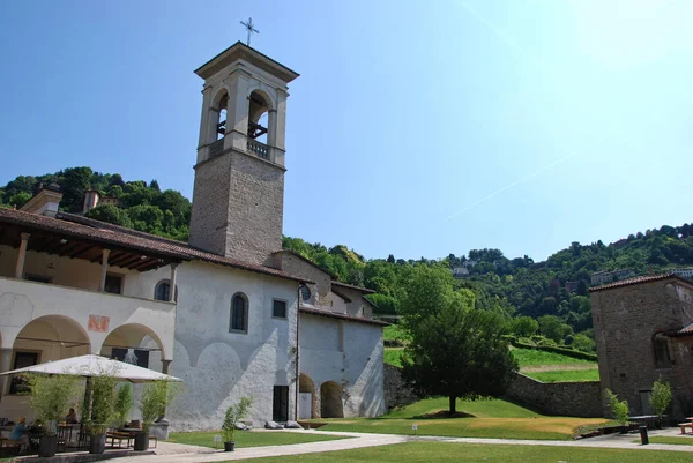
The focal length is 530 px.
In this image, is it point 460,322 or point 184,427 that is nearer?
point 184,427

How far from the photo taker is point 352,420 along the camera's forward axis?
28672mm

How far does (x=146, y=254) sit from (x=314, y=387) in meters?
14.7

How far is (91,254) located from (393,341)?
138 ft

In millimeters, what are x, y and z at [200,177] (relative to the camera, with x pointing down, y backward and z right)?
(-3545, -34344, -9542)

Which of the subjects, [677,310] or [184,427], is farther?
[677,310]

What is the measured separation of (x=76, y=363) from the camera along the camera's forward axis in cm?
1502

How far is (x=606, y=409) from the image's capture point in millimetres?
30578

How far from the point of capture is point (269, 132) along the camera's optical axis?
118 feet

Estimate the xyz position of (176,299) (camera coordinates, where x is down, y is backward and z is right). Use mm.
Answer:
(3053, -23562, -7633)

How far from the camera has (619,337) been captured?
1213 inches

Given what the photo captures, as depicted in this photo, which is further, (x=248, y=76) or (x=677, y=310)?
(x=248, y=76)

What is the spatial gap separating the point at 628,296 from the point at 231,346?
2294 centimetres

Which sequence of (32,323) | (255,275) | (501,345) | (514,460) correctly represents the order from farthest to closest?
(501,345) > (255,275) > (32,323) > (514,460)

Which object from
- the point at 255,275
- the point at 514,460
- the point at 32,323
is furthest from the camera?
the point at 255,275

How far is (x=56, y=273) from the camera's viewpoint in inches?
816

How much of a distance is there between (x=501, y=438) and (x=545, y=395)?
62.6 ft

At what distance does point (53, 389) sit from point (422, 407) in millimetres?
26770

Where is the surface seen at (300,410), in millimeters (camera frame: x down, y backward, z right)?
(10117, -29719, -2578)

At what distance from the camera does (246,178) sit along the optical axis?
33.2 metres

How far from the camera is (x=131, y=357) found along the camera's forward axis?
66.5 ft

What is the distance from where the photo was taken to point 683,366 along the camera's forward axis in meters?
28.0

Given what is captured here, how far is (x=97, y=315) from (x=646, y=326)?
2815 centimetres
